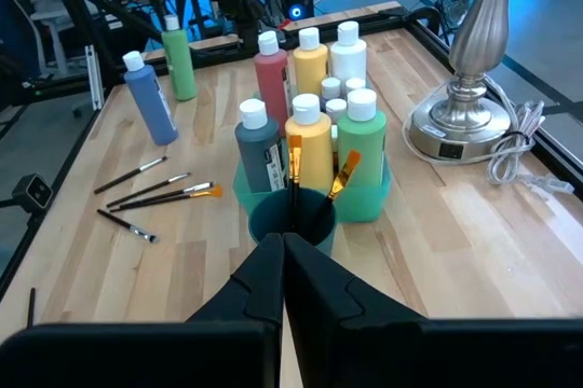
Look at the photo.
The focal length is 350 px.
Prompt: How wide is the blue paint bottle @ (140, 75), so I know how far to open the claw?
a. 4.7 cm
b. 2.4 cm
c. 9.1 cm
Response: a. 4.7 cm

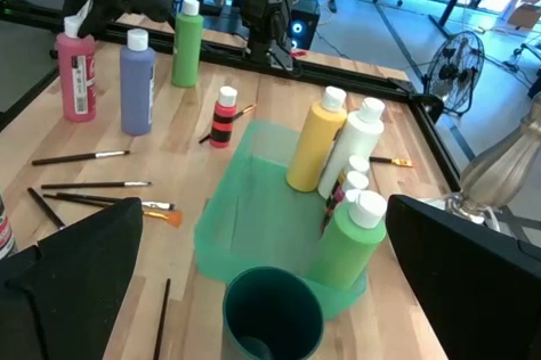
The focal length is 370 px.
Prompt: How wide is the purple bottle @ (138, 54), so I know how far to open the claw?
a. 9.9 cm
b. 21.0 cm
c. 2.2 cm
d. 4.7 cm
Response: d. 4.7 cm

